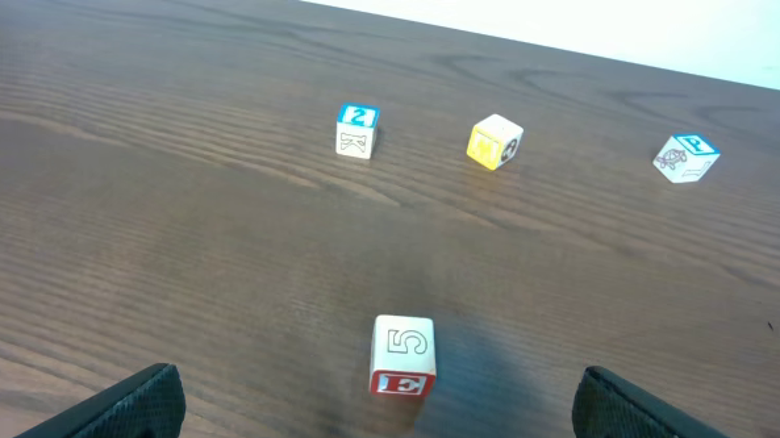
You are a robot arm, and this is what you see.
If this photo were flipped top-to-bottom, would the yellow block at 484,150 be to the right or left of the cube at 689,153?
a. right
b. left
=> b
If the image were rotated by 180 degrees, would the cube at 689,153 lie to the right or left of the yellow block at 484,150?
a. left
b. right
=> a
